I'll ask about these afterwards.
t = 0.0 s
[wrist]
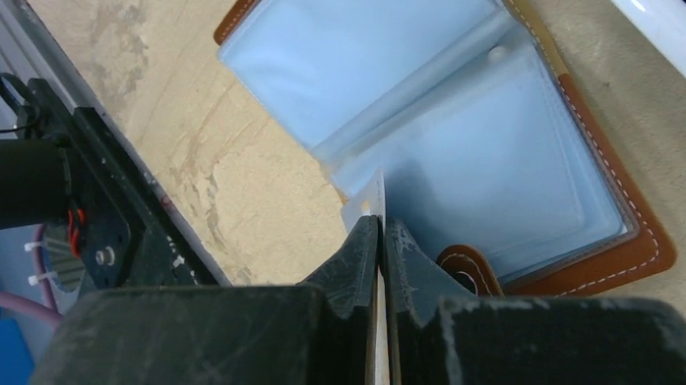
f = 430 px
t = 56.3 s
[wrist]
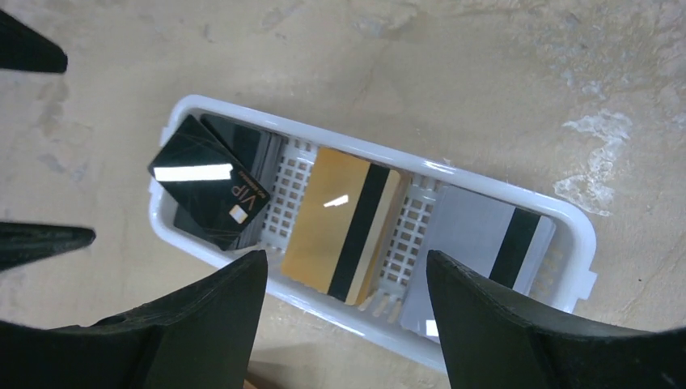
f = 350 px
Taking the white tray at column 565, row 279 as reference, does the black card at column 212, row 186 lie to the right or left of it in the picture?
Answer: Left.
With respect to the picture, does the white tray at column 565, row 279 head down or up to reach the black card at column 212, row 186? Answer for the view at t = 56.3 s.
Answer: Up.
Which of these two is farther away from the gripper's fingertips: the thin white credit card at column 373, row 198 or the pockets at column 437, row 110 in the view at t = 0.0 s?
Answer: The pockets.
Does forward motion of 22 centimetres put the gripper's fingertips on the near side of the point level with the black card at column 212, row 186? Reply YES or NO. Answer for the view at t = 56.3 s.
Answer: NO.
